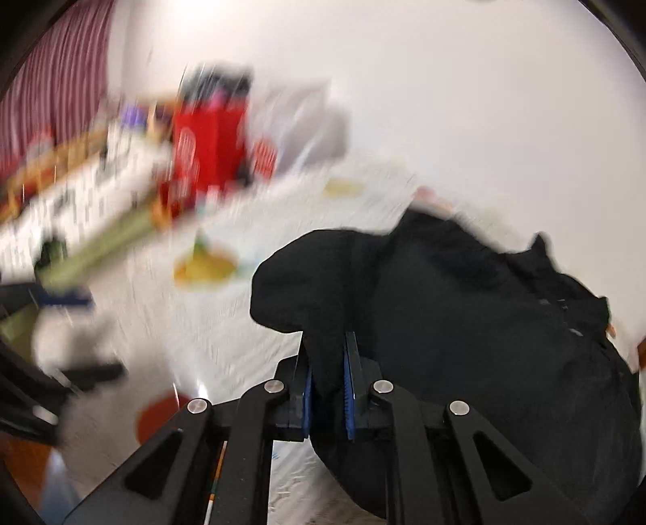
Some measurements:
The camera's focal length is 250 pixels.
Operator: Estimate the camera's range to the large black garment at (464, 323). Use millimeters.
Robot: Its depth is about 195 millimeters.
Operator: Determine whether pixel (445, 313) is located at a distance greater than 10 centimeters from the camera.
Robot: Yes
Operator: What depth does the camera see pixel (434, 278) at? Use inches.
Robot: Depth: 9.0 inches.
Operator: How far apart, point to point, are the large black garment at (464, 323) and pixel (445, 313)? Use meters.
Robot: Roughly 0.022 meters in a straight line.
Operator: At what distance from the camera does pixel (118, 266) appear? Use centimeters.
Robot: About 19.6 centimeters from the camera.
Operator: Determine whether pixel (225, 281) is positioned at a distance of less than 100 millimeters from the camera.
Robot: No
